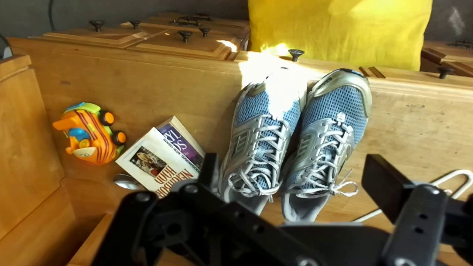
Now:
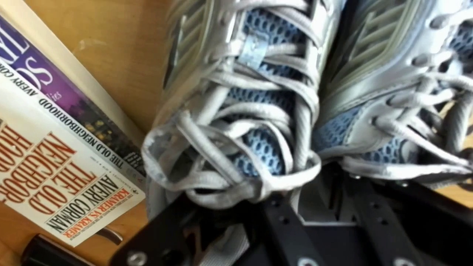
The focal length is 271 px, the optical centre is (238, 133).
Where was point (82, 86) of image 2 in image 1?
[196, 149]
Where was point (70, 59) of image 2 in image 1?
[191, 138]
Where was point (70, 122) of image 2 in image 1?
[191, 164]
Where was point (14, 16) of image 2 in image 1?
[176, 127]
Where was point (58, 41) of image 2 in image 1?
[186, 131]
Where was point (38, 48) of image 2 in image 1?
[183, 137]
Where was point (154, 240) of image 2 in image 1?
on the gripper
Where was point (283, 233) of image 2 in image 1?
on the gripper
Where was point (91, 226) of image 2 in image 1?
hidden
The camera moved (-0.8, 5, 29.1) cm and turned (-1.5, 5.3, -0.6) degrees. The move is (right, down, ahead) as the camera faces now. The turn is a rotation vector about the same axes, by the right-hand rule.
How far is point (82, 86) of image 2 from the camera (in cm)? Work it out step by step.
In image 1: (196, 149)
Lens distortion: small
Corrected for the turn = (196, 149) rotated by (1.5, -5.3, 0.6) degrees = (170, 142)
Disparity in x = 170 − 82 = 88 px
Pixels from centre = 170 − 238 = -68 px
Depth = (focal length × move right − pixels from centre × move ahead) / disparity = (271 × (-0.8) − (-68) × 29.1) / 88 = (-216.8 − (-1978.8)) / 88 = 1762 / 88 = 20.0 cm
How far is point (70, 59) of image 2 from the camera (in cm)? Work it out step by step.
In image 1: (191, 138)
Lens distortion: small
Corrected for the turn = (191, 138) rotated by (1.5, -5.3, 0.6) degrees = (165, 130)
Disparity in x = 165 − 70 = 95 px
Pixels from centre = 165 − 238 = -73 px
Depth = (focal length × move right − pixels from centre × move ahead) / disparity = (271 × (-0.8) − (-73) × 29.1) / 95 = (-216.8 − (-2124.3)) / 95 = 1907.5 / 95 = 20.1 cm
